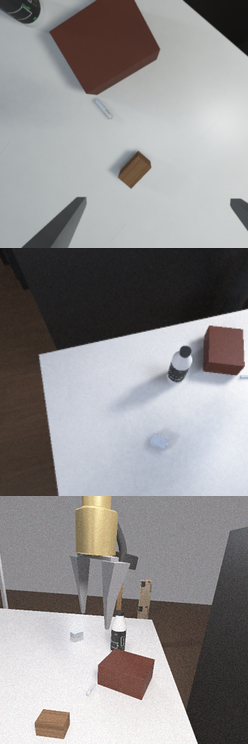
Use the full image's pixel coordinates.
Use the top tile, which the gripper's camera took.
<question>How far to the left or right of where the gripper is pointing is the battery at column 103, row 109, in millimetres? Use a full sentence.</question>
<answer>The off-center distance of the battery at column 103, row 109 from the gripper centerline is 79mm left.</answer>
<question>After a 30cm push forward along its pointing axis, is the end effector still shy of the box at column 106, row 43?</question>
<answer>No</answer>
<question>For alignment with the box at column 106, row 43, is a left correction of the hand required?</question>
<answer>Yes</answer>
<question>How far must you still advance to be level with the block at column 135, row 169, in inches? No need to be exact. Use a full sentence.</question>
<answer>Along where the gripper points, the separation between its tips and the block at column 135, row 169 is 8in.</answer>
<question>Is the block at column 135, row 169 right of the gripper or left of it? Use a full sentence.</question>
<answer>From the hand's current position, the block at column 135, row 169 is to the left.</answer>
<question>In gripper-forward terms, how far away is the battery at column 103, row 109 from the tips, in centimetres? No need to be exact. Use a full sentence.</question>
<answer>Along where the gripper points, the separation between its tips and the battery at column 103, row 109 is 22cm.</answer>
